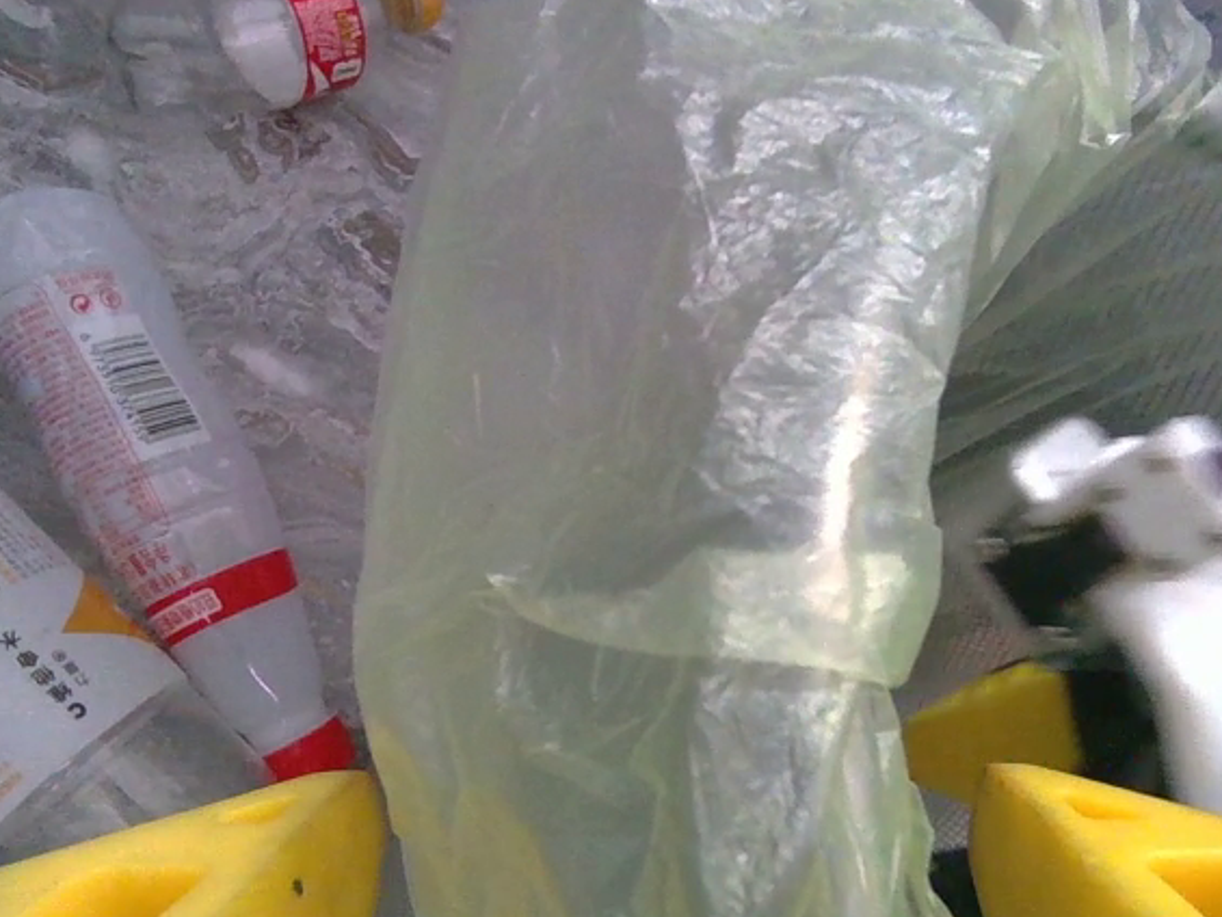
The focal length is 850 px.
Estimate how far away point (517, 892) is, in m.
0.074
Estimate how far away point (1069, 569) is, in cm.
14.6
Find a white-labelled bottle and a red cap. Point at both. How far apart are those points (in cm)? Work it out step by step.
White-labelled bottle: at (275, 42), depth ≈ 33.9 cm
Red cap: at (325, 749), depth ≈ 27.6 cm
Gap in the image plane ≈ 27.0 cm
Depth gap = 33.9 - 27.6 = 6.3 cm
Total distance = √(gap in the image plane² + depth gap²) = √(27.0² + 6.3²) = 27.7 cm
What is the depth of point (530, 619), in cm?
7.4
